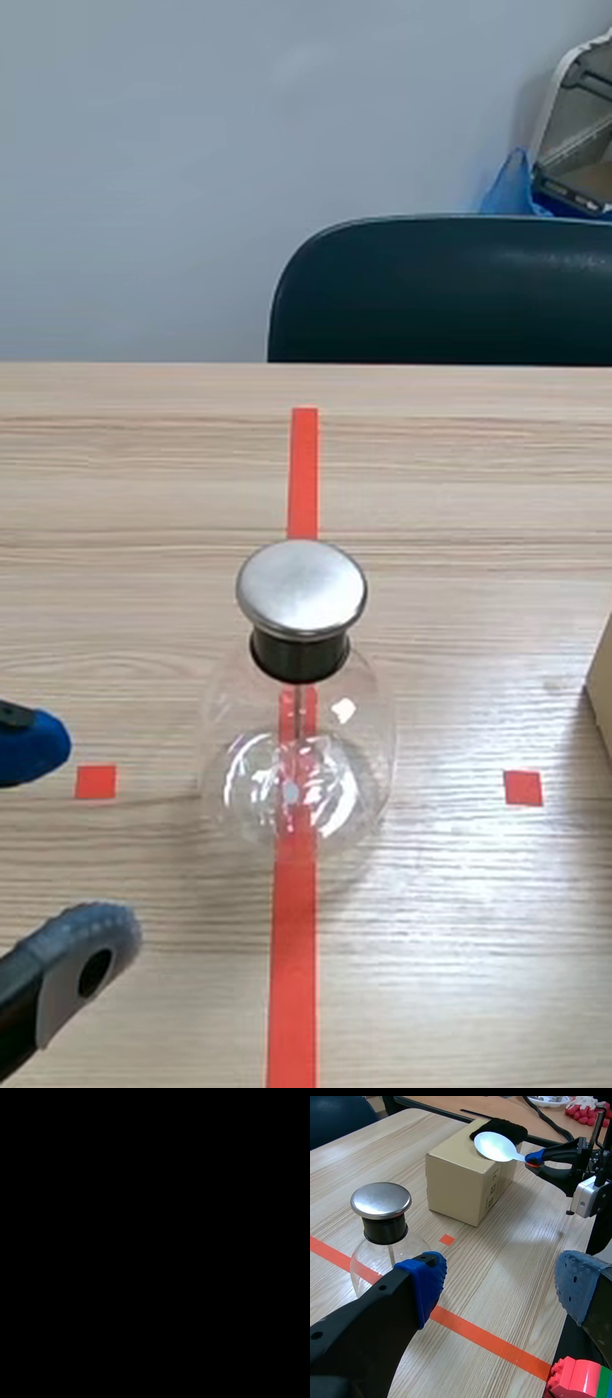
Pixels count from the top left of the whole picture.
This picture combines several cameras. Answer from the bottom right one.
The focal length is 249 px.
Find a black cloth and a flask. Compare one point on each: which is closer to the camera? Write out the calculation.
Black cloth: at (499, 1126), depth ≈ 42.2 cm
Flask: at (381, 1230), depth ≈ 21.7 cm
Comparison: 21.7 < 42.2
Closer: flask
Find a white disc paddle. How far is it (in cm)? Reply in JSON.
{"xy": [492, 1146], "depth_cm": 38.4}
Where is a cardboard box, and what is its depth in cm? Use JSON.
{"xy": [461, 1179], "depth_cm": 37.0}
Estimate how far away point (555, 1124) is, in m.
0.720
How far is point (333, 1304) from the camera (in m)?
0.303
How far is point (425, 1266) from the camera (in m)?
0.108
